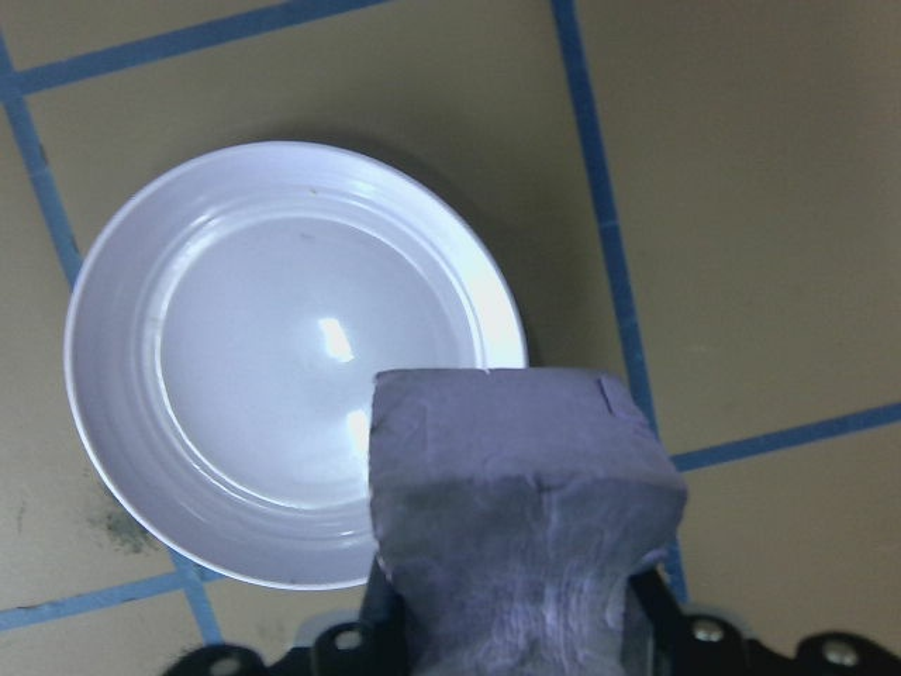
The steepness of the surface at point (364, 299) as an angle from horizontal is 2°.
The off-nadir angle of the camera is 12°.
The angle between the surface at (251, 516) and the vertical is 67°.
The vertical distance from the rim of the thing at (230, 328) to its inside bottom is 0.021 m.
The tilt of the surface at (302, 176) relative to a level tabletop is 36°.
